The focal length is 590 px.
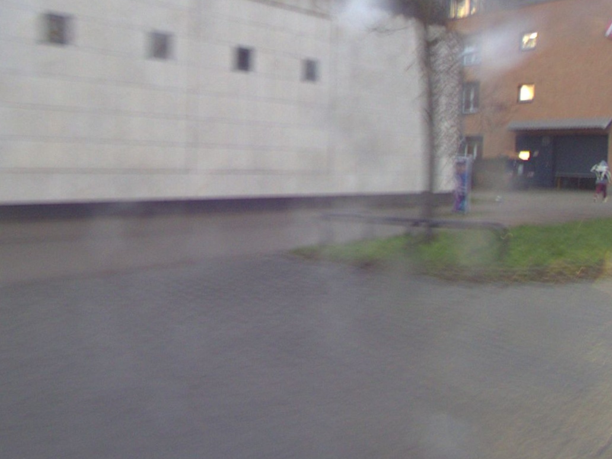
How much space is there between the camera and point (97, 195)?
11765mm

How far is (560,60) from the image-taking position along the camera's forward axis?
36.5 meters

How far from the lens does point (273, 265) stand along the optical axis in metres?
7.54

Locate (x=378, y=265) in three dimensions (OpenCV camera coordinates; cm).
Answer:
(91, 44, 790)

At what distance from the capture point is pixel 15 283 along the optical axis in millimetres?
10699

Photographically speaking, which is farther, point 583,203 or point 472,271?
point 583,203

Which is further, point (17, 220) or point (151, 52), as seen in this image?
point (151, 52)

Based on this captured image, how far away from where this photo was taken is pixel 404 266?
7.70m

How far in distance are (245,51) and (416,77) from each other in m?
7.24

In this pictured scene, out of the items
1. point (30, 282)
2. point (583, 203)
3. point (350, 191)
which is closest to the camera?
point (30, 282)

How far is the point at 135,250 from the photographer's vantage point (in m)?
7.99

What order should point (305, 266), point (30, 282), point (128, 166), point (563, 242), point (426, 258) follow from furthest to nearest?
point (128, 166) → point (30, 282) → point (563, 242) → point (426, 258) → point (305, 266)

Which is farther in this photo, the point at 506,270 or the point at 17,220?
the point at 17,220

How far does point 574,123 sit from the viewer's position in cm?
3532

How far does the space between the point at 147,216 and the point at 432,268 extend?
21.2 feet

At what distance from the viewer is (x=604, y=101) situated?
3511 cm

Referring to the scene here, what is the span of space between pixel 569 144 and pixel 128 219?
32273 mm

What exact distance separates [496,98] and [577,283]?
111 feet

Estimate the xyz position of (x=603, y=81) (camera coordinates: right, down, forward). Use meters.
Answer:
(16.59, -8.11, 35.02)

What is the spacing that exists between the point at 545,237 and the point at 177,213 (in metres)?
7.17

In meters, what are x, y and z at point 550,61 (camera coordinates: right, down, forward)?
(14.56, -9.76, 36.91)

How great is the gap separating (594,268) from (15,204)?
9613mm

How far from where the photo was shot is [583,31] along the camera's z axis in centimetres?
3550
